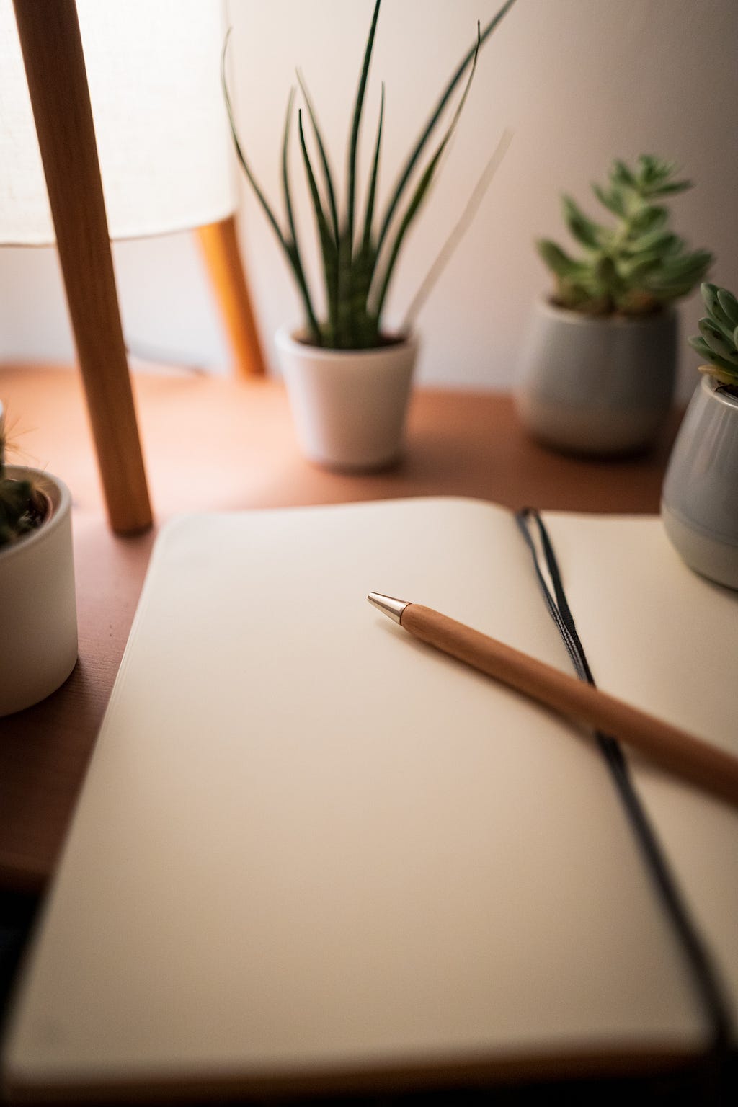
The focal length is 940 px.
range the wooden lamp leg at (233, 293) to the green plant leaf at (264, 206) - 14.8 cm
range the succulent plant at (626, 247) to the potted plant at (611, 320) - 3.6 cm
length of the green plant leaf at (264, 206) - 15.7 cm
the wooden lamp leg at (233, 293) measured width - 2.0 cm
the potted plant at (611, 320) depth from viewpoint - 47.5 cm
